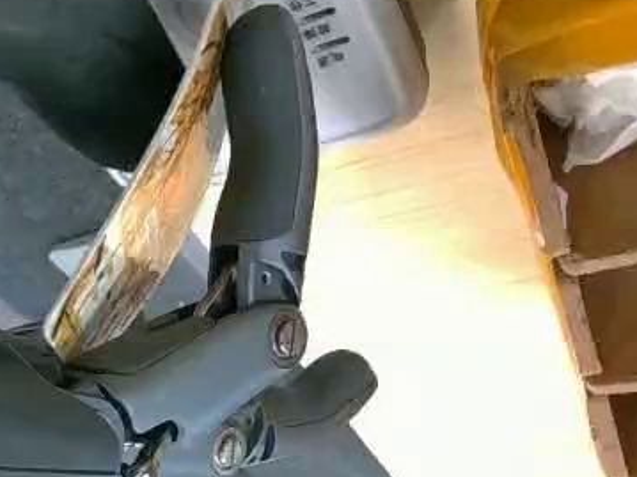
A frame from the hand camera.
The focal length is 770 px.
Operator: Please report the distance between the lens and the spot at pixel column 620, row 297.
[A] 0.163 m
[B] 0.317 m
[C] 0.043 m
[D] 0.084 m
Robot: A
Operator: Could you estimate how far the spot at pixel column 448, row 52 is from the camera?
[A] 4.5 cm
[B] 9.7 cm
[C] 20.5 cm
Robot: C
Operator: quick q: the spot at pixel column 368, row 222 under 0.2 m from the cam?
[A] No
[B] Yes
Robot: A
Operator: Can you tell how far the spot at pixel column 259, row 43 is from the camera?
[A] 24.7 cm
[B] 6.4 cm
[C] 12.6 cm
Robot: C
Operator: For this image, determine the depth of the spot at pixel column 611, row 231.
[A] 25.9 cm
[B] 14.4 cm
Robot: B
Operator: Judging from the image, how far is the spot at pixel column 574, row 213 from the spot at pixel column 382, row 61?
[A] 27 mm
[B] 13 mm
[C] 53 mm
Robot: C
